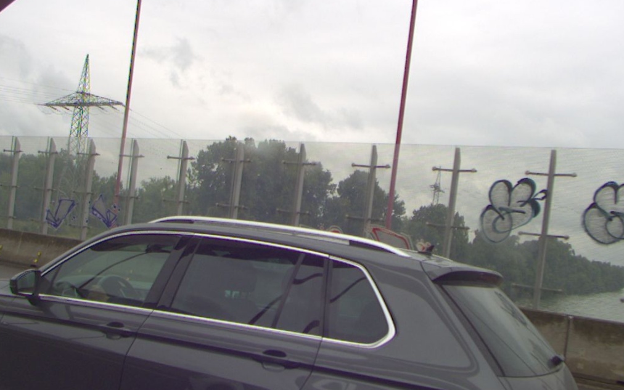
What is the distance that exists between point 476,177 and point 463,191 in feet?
1.29

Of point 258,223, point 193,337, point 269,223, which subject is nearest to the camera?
point 193,337

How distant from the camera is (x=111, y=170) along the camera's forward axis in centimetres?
1885

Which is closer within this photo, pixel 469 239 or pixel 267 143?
pixel 469 239

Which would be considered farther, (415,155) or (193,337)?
(415,155)

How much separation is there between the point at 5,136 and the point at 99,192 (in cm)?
546

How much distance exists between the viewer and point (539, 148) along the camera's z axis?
12.6 m

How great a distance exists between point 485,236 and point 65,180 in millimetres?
13567

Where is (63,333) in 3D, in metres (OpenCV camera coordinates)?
(-1.35, 0.72, 3.19)

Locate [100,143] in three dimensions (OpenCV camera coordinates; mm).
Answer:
(-6709, -1548, 19298)

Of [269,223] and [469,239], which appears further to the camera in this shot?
[269,223]

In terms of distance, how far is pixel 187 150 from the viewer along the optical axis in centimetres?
1759

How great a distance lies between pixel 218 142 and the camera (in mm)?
69125

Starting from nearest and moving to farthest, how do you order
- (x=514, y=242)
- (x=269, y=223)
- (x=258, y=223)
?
(x=514, y=242) < (x=258, y=223) < (x=269, y=223)

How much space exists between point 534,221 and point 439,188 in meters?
2.12

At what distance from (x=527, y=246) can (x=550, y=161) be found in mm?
1719

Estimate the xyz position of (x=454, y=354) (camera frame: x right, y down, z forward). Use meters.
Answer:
(0.56, 0.60, 2.36)

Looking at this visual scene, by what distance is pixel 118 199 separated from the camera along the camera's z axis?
20493mm

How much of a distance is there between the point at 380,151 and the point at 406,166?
29.5 inches

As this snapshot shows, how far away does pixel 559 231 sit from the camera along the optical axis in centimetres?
1229

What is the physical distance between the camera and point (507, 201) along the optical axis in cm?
1293

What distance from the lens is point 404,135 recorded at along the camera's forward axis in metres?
15.8

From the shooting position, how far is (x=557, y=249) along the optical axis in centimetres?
1231
